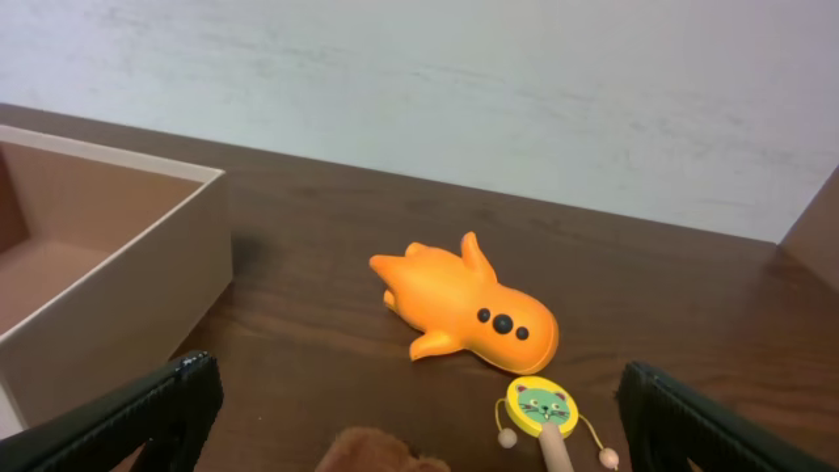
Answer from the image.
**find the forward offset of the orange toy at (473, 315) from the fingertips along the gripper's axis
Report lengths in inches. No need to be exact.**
7 in

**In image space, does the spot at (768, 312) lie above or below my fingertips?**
Above

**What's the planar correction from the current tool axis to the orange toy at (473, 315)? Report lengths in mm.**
Right 40 mm, down 107 mm

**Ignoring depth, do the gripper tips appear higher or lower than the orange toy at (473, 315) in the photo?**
Lower

